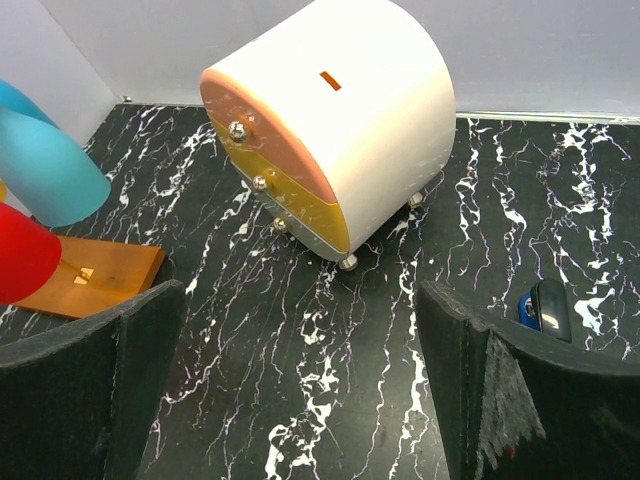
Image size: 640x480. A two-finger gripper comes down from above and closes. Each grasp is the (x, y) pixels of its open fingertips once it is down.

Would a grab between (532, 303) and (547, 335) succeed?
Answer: No

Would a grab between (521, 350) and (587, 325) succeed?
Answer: Yes

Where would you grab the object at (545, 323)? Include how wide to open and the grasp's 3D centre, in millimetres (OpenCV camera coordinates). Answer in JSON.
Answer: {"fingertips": [[518, 315], [572, 317]], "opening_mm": 50, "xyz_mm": [227, 74, 394]}

